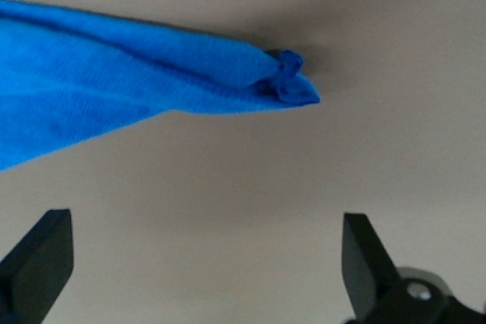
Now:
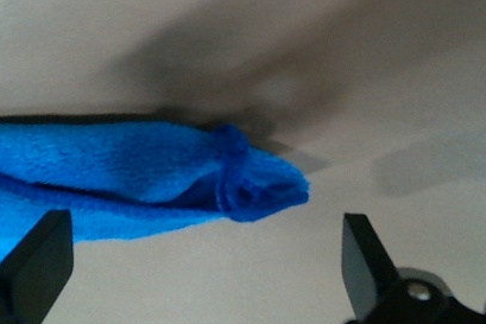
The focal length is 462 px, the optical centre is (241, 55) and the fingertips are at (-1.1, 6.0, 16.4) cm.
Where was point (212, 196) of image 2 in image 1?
[273, 90]
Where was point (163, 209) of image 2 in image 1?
[237, 92]
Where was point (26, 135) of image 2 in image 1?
[156, 29]
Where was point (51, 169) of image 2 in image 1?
[174, 51]
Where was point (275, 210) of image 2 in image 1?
[300, 105]
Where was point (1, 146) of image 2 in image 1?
[134, 32]
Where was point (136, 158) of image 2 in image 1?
[232, 57]
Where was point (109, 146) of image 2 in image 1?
[217, 47]
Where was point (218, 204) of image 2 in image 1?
[279, 95]
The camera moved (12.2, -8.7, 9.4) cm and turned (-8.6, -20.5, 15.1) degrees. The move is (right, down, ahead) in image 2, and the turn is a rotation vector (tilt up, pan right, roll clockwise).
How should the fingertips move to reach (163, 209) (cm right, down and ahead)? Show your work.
In image 1: (237, 92)
Lens distortion: small
Without the rotation = (237, 92) rotated by (8.6, 20.5, -15.1) degrees = (409, 0)
Parallax in x = 409 − 163 = 246 px
Pixels from centre = 409 − 241 = 168 px
Depth = (focal length × move right − pixels from centre × move ahead) ÷ parallax = (462 × 12.2 − 168 × 9.4) ÷ 246 = (5636.4 − 1579.2) ÷ 246 = 4057.2 ÷ 246 = 16.5 cm
Right of the camera = (x − centre x) × depth ÷ focal length = (163 − 241) × 16.5 ÷ 462 = -2.8 cm
Down from the camera = (y − centre y) × depth ÷ focal length = (209 − 55) × 16.5 ÷ 462 = 5.5 cm
Offset = (right, down, depth) − fingertips = (-2.8, 5.5, 16.5) − (-1.1, 6.0, 16.4) = (-1.7, -0.5, 0.1) cm
Between the fingers? yes
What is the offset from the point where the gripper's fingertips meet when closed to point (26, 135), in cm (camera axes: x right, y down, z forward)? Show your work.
In image 1: (156, 29)
Lens distortion: small
Without the rotation = (156, 29) rotated by (8.6, 20.5, -15.1) degrees = (308, -40)
Parallax in x = 308 − 26 = 282 px
Pixels from centre = 308 − 241 = 67 px
Depth = (focal length × move right − pixels from centre × move ahead) ÷ parallax = (462 × 12.2 − 67 × 9.4) ÷ 282 = (5636.4 − 629.8) ÷ 282 = 5006.6 ÷ 282 = 17.8 cm
Right of the camera = (x − centre x) × depth ÷ focal length = (26 − 241) × 17.8 ÷ 462 = -8.3 cm
Down from the camera = (y − centre y) × depth ÷ focal length = (135 − 55) × 17.8 ÷ 462 = 3.1 cm
Offset = (right, down, depth) − fingertips = (-8.3, 3.1, 17.8) − (-1.1, 6.0, 16.4) = (-7.2, -2.9, 1.4) cm
Between the fingers? no
